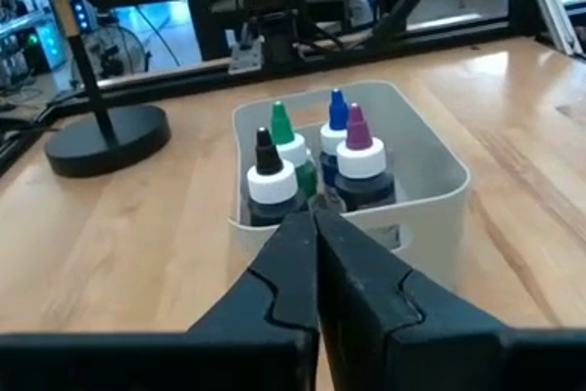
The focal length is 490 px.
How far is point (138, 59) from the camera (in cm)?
344.2
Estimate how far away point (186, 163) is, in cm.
54.8
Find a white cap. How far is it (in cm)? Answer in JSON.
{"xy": [360, 162], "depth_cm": 27.7}
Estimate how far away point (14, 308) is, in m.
0.376
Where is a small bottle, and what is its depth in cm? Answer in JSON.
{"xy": [277, 200], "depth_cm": 27.1}
